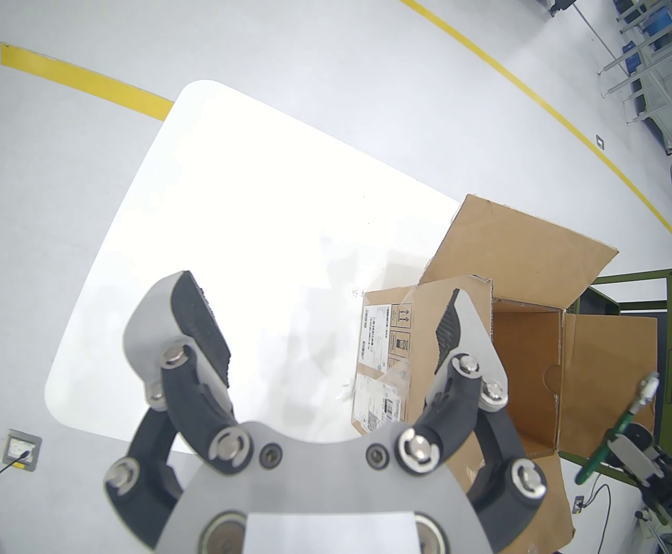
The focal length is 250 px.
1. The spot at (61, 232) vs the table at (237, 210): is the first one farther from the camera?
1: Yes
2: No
1
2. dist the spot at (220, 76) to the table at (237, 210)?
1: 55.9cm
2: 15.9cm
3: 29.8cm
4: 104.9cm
4
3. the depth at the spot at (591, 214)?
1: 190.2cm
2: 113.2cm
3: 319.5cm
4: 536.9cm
1
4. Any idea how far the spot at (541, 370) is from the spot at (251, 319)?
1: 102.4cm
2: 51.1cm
2
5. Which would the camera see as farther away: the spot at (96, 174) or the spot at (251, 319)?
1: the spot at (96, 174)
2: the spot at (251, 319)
1
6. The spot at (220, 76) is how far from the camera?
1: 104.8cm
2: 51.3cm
1
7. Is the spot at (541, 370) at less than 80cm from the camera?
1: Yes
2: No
1
